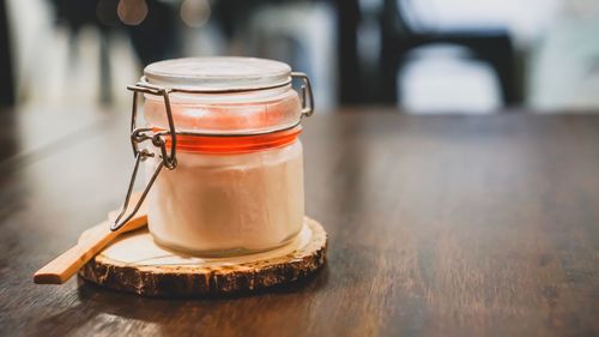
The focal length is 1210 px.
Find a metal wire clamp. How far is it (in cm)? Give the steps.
Pixel: (161, 134)
Edges: (110, 226), (304, 74)
Size in pixels = √((304 - 110)² + (226 - 74)²) = 246 px
Actual size ≈ 11.8 cm
Distance from the camera = focal length · actual size / size in pixels = 1210 · 11.8 / 246 = 58.0 cm
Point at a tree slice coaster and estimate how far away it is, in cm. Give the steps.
Pixel: (204, 272)
Edges: (79, 272), (324, 260)
Size in pixels = √((324 - 79)² + (272 - 260)²) = 245 px
Actual size ≈ 11.7 cm
Distance from the camera = focal length · actual size / size in pixels = 1210 · 11.7 / 245 = 57.8 cm
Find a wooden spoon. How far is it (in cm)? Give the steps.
Pixel: (88, 247)
Edges: (37, 283), (144, 208)
Size in pixels = √((144 - 37)² + (283 - 208)²) = 131 px
Actual size ≈ 6.2 cm
Distance from the camera = focal length · actual size / size in pixels = 1210 · 6.2 / 131 = 57.3 cm
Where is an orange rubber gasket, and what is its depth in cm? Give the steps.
Pixel: (235, 142)
Edges: (167, 146), (296, 138)
Size in pixels = √((296 - 167)² + (146 - 138)²) = 129 px
Actual size ≈ 6.2 cm
Distance from the camera = focal length · actual size / size in pixels = 1210 · 6.2 / 129 = 58.2 cm
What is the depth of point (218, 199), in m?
0.58
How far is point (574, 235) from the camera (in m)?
0.67
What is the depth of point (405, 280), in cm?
59.7
